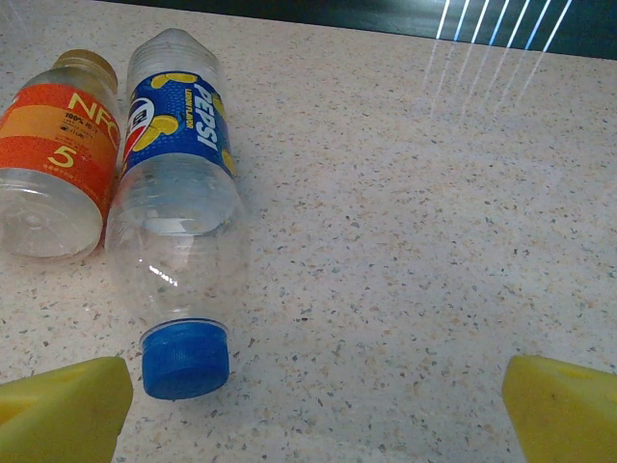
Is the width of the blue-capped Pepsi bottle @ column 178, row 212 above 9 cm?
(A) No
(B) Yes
(A) No
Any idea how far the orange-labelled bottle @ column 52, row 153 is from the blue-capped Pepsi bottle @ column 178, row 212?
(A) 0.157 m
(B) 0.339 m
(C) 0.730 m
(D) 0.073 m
(D) 0.073 m
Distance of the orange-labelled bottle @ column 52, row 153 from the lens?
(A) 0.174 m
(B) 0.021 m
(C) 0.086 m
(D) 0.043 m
(A) 0.174 m
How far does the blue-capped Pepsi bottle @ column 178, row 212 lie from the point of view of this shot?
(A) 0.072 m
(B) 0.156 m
(B) 0.156 m
